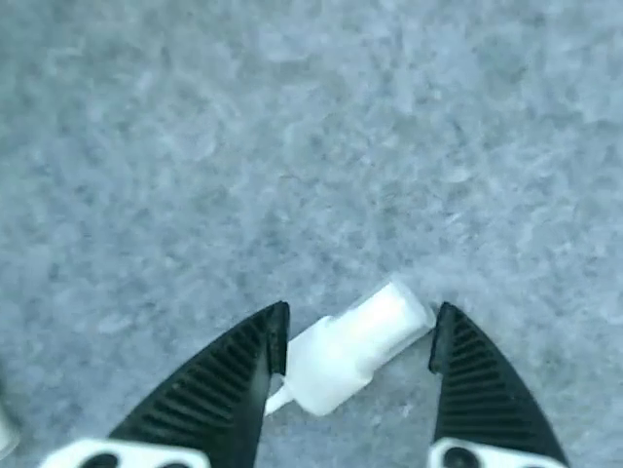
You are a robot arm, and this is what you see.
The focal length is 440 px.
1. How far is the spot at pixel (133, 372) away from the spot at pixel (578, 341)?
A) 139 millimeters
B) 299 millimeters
A
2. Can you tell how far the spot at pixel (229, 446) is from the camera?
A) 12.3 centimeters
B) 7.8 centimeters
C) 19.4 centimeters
B
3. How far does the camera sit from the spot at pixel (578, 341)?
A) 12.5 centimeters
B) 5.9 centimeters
A
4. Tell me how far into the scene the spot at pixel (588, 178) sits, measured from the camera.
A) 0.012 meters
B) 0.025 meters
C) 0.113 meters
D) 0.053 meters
C
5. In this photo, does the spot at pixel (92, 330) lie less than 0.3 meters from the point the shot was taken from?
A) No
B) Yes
B
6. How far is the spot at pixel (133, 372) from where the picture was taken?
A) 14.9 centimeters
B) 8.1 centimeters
A
